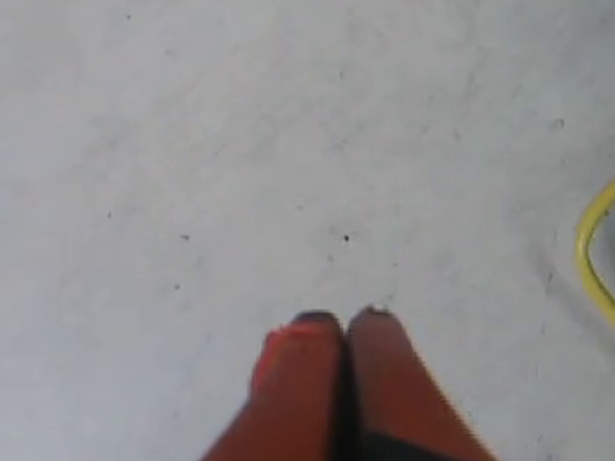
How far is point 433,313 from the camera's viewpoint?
261 mm

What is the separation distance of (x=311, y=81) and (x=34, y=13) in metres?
0.085

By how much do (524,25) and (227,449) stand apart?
204 mm

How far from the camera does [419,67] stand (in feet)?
0.848

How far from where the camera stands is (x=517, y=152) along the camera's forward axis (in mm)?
259

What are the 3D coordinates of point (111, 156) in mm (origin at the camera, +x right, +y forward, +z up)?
(-58, 261, 22)

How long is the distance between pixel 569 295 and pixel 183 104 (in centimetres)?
12.7

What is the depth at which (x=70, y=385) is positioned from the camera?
26.4cm

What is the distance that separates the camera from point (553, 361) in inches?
10.27

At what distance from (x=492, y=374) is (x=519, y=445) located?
2.1 centimetres

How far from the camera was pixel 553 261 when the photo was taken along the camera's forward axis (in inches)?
10.23

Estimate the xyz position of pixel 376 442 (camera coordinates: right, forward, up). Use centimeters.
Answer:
(0.7, 8.6, -2.0)

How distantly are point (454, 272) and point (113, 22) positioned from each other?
12.6cm

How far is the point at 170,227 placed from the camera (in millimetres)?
262

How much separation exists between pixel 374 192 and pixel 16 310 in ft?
0.359

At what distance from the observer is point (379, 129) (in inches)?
10.22

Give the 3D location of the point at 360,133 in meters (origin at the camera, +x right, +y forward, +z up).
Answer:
(0.016, 0.260, 0.029)

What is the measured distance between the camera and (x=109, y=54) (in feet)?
0.853
